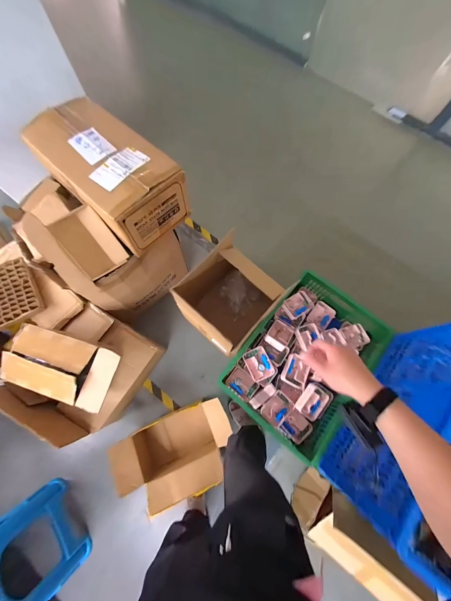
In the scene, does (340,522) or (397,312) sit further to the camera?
(397,312)

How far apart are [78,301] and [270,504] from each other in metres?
1.10

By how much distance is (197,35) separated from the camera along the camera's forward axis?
5.193 feet

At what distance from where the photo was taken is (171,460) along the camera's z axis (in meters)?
1.10

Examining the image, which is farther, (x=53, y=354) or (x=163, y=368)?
(x=163, y=368)

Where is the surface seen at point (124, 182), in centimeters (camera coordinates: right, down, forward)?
(-31.0, -36.4, 70.3)

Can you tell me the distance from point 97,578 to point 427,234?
2.61 meters

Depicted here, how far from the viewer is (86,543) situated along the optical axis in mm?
1040

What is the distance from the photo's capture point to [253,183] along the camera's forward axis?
81.82 inches

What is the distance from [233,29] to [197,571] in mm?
2844

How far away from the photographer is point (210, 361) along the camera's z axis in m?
1.26

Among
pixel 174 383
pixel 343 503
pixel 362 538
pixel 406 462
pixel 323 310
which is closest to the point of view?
pixel 406 462

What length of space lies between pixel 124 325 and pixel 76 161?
642 millimetres

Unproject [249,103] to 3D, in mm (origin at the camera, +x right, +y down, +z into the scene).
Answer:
(195, -1566, 1821)

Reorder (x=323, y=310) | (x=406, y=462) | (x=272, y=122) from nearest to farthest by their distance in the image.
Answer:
(x=406, y=462), (x=323, y=310), (x=272, y=122)

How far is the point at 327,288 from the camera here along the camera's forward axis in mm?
1053

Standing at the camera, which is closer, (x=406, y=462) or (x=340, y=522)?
(x=406, y=462)

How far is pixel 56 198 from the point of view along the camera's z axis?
2.824 ft

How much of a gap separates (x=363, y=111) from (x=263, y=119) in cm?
82.4

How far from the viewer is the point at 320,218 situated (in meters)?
2.08

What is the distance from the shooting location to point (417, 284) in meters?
1.58

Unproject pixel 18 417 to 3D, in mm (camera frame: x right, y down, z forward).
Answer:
(-801, 454, 888)

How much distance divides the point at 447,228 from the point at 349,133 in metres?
1.14
